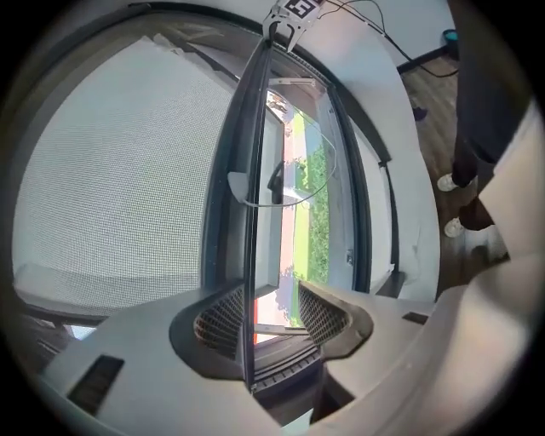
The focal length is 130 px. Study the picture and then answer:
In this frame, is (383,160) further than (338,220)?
Yes

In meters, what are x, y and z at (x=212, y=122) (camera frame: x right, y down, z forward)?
(-0.194, -0.304, 0.331)

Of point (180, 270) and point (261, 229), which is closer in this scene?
point (180, 270)

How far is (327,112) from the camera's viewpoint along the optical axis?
0.387 meters

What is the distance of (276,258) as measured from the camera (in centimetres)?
48.2

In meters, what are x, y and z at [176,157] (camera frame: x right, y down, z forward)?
(-0.240, -0.148, 0.258)

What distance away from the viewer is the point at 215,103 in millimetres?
333

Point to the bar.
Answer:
(250, 212)

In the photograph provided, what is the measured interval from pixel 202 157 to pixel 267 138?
0.352m

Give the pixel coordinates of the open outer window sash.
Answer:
(281, 183)

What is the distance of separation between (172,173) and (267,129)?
1.589 ft

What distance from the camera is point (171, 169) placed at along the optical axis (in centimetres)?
25.0

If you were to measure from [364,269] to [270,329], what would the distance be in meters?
0.248

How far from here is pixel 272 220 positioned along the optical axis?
0.511 metres

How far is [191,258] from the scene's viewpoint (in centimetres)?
27.6

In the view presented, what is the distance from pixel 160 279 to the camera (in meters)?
0.213

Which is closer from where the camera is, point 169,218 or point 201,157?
point 169,218

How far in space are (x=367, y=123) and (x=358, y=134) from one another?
13.2 centimetres

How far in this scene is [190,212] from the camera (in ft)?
0.935
